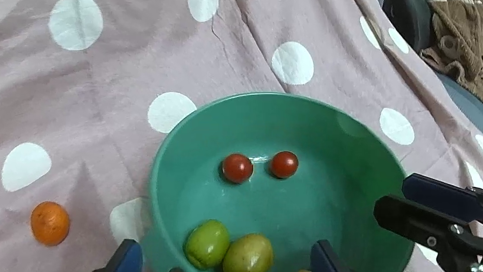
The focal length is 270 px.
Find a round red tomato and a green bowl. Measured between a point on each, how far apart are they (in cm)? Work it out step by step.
Round red tomato: at (237, 167), depth ~ 25.0 cm
Green bowl: at (348, 169), depth ~ 25.4 cm
Offset in the image plane ~ 11.4 cm
Depth offset = 25.4 - 25.0 = 0.4 cm
Distance = sqrt(offset in the image plane**2 + depth offset**2) = sqrt(11.4**2 + 0.4**2) = 11.4 cm
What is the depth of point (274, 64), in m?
0.366
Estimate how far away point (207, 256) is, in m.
0.193
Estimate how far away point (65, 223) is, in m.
0.208
